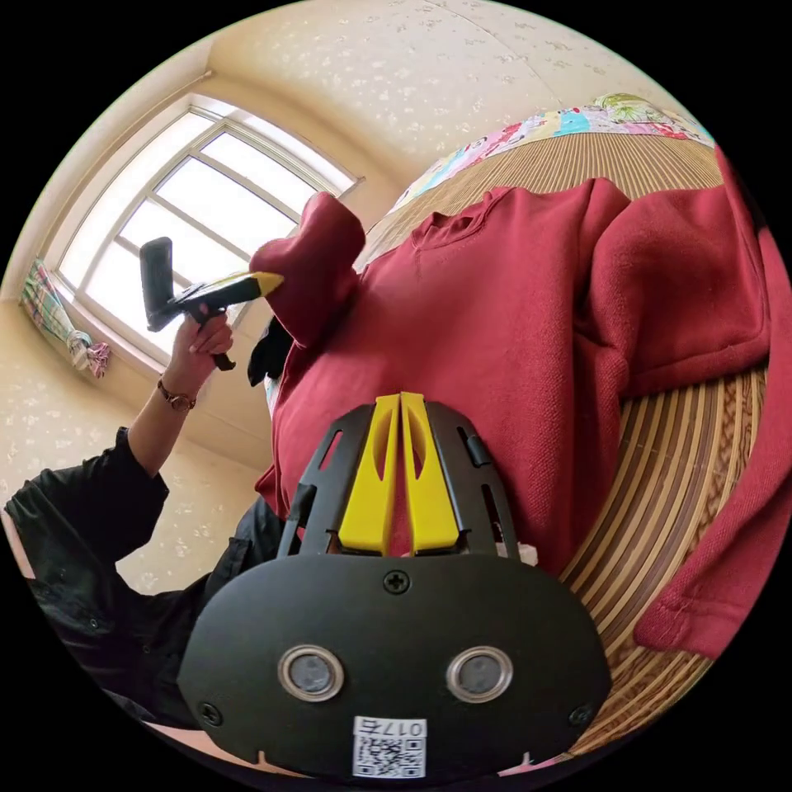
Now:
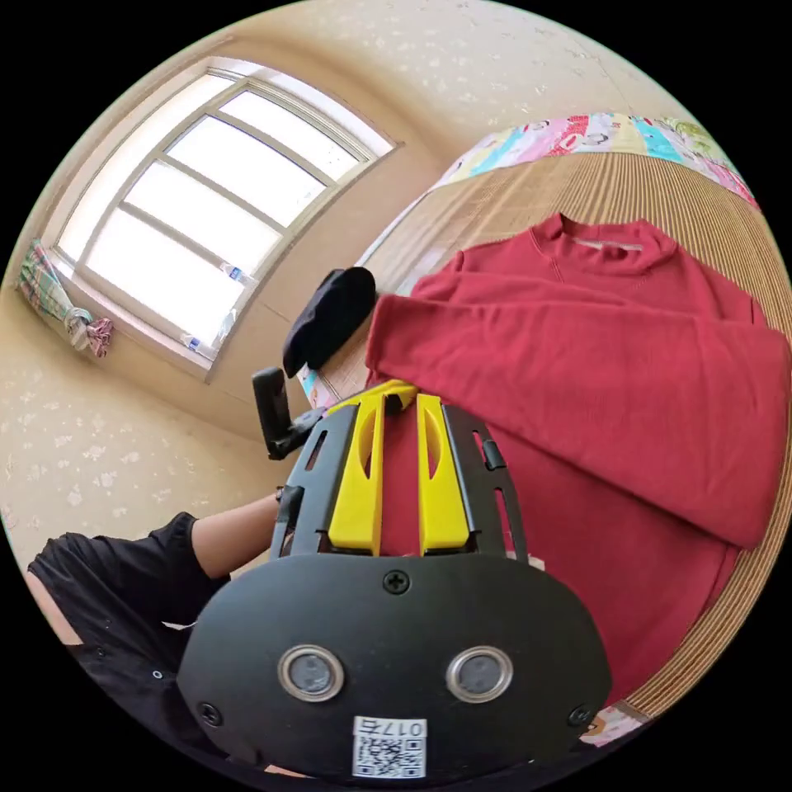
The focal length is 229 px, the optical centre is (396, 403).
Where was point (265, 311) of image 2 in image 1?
[245, 339]
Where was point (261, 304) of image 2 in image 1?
[242, 334]
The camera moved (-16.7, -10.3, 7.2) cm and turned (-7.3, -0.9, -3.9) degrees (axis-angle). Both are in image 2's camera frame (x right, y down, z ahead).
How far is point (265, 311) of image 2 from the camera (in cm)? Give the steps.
Same point in image 1: (245, 339)
Lens distortion: too large to triangulate
Depth: about 121.3 cm
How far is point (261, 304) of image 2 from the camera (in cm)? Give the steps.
Same point in image 1: (242, 334)
Lens distortion: too large to triangulate
Depth: about 118.6 cm
